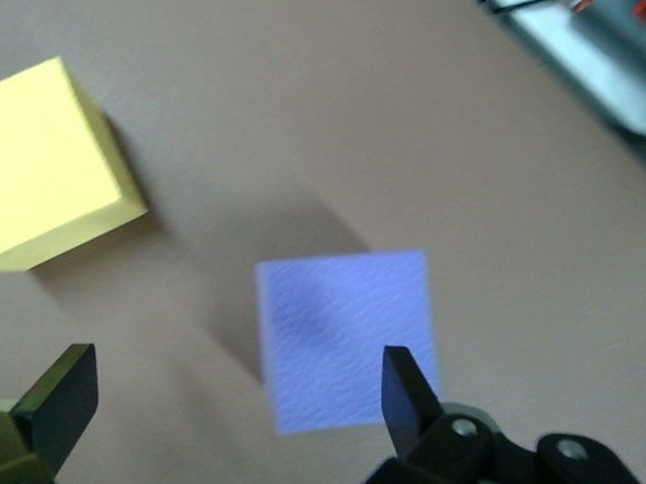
**By how much, and which way, is the purple block at (x=331, y=309) off to the side of the gripper? Roughly is fine.**
right: 0.03 m

**Relative to the TCP, is the yellow block at (x=18, y=162) off to the right?**
no

**In the approach direction, what's the distance between the fingertips and the yellow block at (x=18, y=162)? Roughly is fine.**
approx. 0.02 m

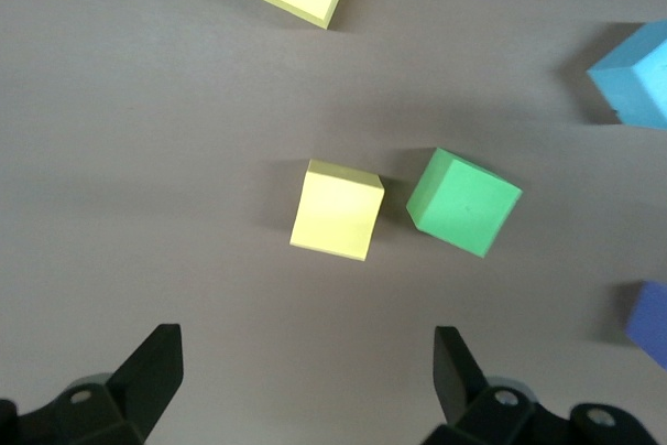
**By how much, and which way, is the light blue block at (x=637, y=76) off to the side of the gripper? Roughly is fine.**
right: 0.23 m

**Relative to the TCP, is the yellow block at (x=339, y=203) off to the right?**
yes

**In the approach direction, what's the distance between the fingertips and the light blue block at (x=637, y=76)? Roughly is fine.**
approx. 0.16 m

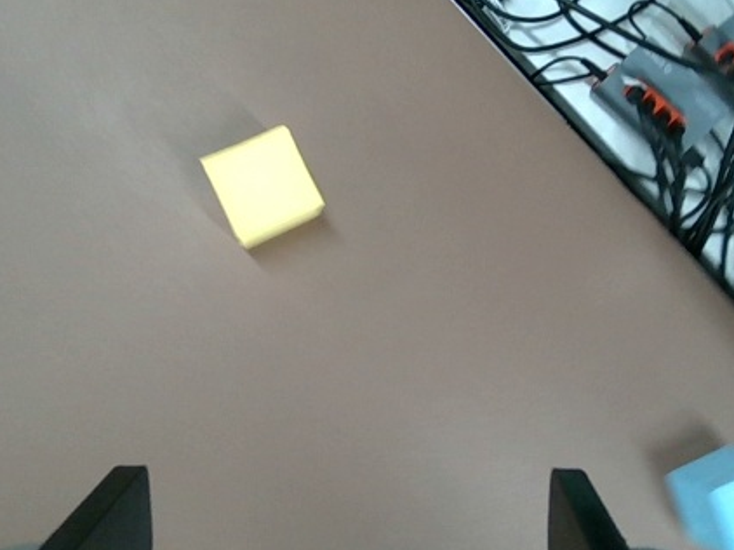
**By how much, and which way, is the yellow block at (x=260, y=178) off to the side of the gripper? Roughly is fine.**
left: 0.08 m

**In the approach direction, what's the distance between the fingertips and the yellow block at (x=260, y=178)? Roughly is fine.**
approx. 0.31 m

